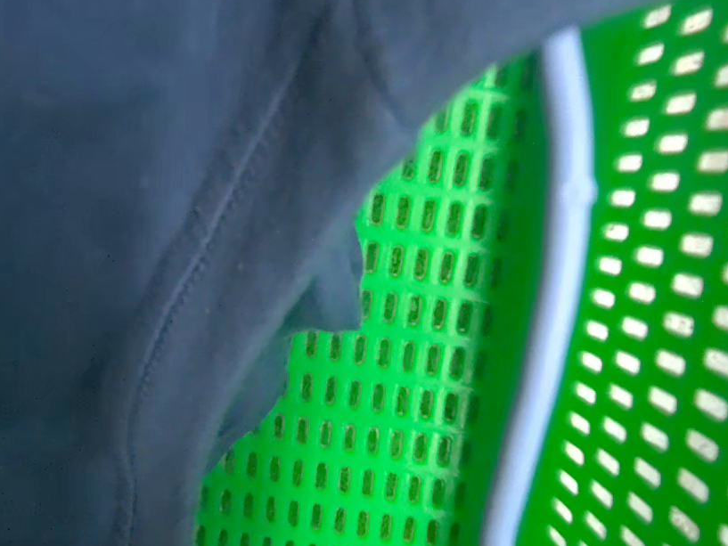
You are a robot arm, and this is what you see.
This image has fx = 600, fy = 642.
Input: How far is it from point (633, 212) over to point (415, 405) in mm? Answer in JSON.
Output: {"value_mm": 73}
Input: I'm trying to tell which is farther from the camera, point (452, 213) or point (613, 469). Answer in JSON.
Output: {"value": "point (452, 213)"}
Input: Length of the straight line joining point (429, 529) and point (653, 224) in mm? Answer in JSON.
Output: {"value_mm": 102}
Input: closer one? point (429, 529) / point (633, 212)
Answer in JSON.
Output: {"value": "point (633, 212)"}
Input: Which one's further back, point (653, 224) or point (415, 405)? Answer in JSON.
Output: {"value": "point (415, 405)"}
